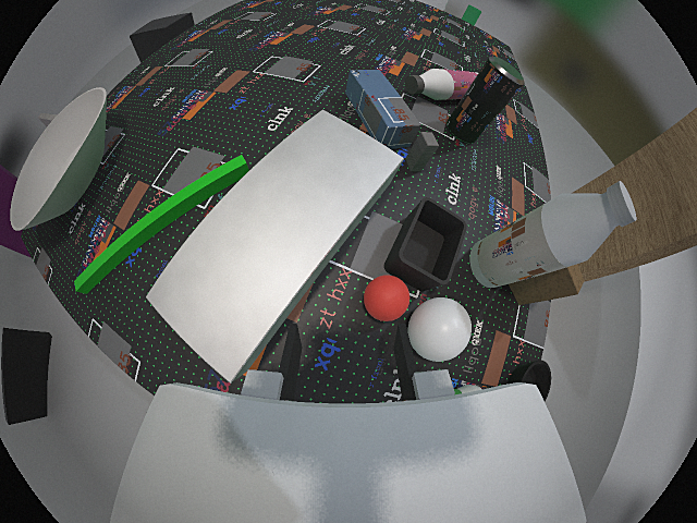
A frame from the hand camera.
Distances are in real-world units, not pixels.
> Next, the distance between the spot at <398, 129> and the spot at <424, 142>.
0.034 m
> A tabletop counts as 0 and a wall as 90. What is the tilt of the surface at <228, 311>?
0°
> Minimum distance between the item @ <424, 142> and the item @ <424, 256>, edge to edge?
0.059 m
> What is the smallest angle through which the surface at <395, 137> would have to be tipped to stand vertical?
0°
